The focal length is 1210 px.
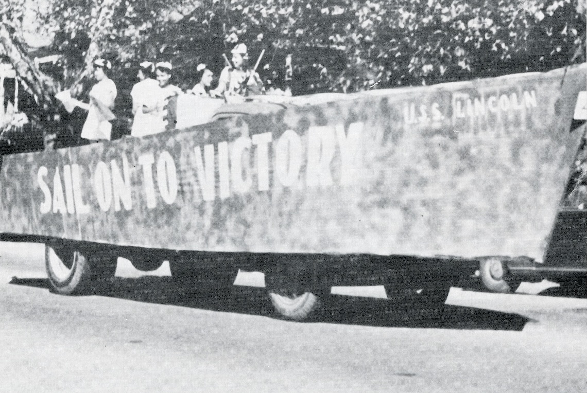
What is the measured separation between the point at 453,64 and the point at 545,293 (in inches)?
299

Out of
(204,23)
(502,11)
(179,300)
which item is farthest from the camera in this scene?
(204,23)

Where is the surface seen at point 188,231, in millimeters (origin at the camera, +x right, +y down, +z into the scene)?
(-1073, 360, 12383)

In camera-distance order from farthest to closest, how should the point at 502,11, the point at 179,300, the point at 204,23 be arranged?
the point at 204,23, the point at 502,11, the point at 179,300

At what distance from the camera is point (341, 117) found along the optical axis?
1070 centimetres

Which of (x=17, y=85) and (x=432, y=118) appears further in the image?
(x=17, y=85)

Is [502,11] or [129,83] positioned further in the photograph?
[129,83]

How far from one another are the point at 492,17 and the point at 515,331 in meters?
11.2

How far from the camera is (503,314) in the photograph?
12.3 metres

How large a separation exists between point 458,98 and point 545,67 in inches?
469

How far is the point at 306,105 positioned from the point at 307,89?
13685 millimetres

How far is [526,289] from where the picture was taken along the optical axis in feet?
52.4

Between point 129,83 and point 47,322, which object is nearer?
point 47,322

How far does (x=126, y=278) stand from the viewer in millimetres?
17156

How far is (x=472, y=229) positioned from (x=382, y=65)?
41.6 ft

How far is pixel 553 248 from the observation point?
13.7m

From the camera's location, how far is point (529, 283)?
55.3ft

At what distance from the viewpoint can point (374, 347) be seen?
9.66 m

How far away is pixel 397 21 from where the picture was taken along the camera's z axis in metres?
21.9

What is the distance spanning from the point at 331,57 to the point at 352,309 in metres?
11.8

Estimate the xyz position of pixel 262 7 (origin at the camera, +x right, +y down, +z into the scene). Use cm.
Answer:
(-61, -375, 2408)

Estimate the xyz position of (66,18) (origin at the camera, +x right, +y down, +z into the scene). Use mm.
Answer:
(-4854, -3799, 25938)

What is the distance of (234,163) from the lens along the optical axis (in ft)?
38.4
